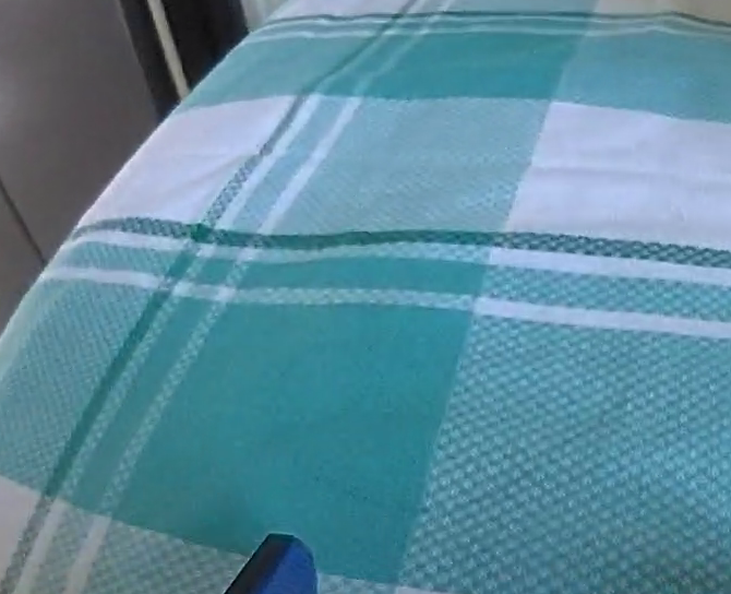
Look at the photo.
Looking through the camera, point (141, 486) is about 154 mm away.
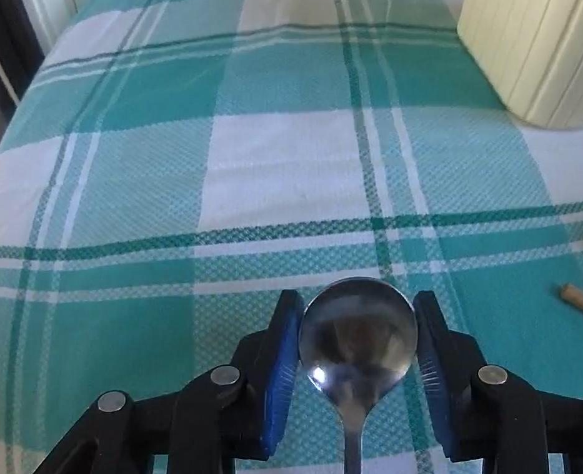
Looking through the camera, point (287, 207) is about 174 mm away.
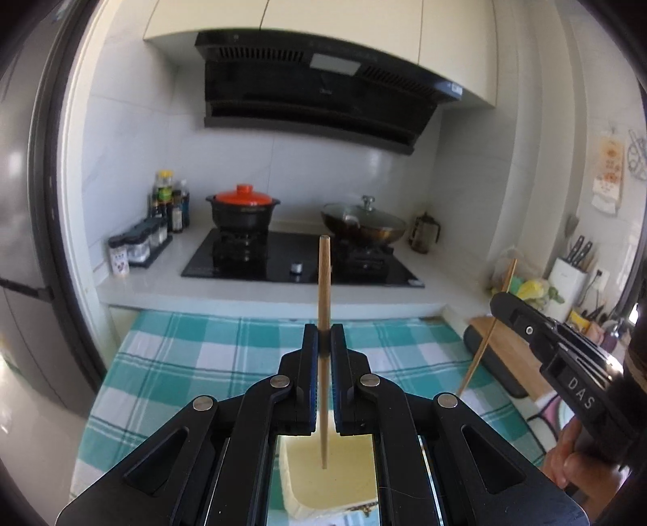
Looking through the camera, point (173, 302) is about 535 mm away.
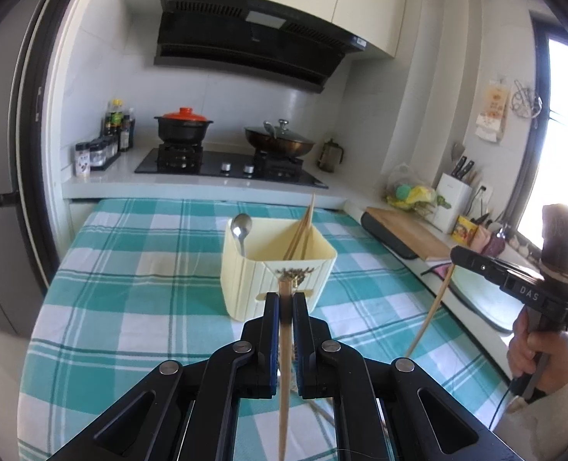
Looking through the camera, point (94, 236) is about 427 mm away.
